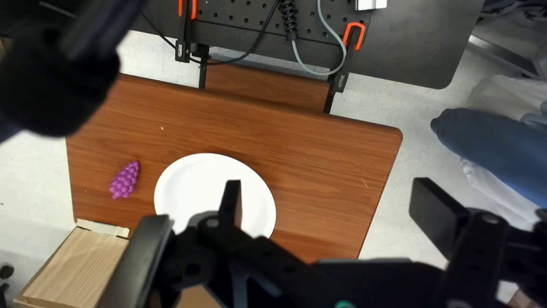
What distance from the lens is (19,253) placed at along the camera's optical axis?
193.2 centimetres

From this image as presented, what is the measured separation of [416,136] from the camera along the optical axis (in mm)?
1314

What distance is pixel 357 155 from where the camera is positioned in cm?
52.2

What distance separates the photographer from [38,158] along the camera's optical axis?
162.3 centimetres

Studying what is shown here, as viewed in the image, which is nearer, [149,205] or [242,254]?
[242,254]

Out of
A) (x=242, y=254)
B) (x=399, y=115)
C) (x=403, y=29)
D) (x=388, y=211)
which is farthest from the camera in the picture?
(x=388, y=211)

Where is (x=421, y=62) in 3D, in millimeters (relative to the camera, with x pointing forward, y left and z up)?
(454, -213, 135)

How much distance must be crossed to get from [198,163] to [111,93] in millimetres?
193

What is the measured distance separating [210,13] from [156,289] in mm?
451

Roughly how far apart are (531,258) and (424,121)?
1297 millimetres

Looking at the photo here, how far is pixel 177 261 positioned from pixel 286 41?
0.416 m

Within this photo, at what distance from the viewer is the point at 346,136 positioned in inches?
20.13

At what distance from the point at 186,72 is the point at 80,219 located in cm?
84.2

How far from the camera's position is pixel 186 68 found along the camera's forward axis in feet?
4.383

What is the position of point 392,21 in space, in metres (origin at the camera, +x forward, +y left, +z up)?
(0.437, -0.165, 0.186)

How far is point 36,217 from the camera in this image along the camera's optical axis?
1794mm

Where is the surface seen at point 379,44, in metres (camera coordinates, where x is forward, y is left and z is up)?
(0.451, -0.152, 0.160)

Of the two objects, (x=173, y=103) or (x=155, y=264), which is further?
(x=173, y=103)

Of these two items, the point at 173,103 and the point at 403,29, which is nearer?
the point at 403,29

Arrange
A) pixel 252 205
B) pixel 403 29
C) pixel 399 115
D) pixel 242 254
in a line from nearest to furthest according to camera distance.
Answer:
1. pixel 242 254
2. pixel 403 29
3. pixel 252 205
4. pixel 399 115

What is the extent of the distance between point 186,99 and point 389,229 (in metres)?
1.302

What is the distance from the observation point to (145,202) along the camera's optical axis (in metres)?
0.624

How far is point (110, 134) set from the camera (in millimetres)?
573
